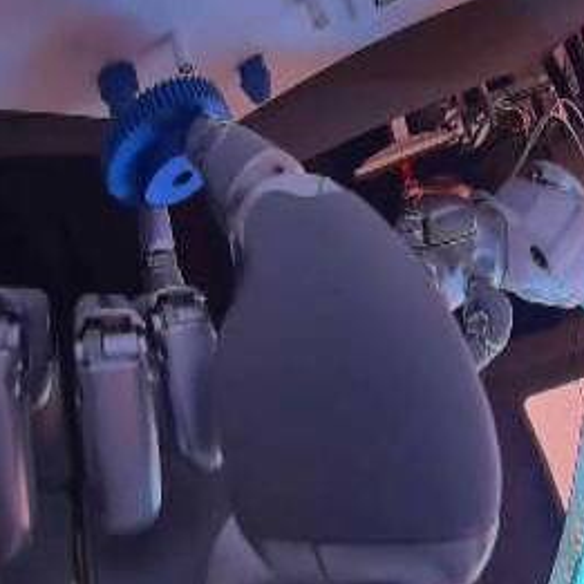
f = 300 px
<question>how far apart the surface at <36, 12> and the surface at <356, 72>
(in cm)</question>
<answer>Around 27.4 cm.</answer>
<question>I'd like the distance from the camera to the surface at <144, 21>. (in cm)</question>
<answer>About 10.2 cm from the camera.</answer>
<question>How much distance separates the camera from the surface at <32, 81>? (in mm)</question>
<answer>The depth is 91 mm.</answer>
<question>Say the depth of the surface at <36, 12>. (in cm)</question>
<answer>About 6.3 cm.</answer>
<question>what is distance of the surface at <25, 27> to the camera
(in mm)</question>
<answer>It's 65 mm away.</answer>
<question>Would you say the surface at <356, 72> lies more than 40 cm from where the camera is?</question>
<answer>No.</answer>
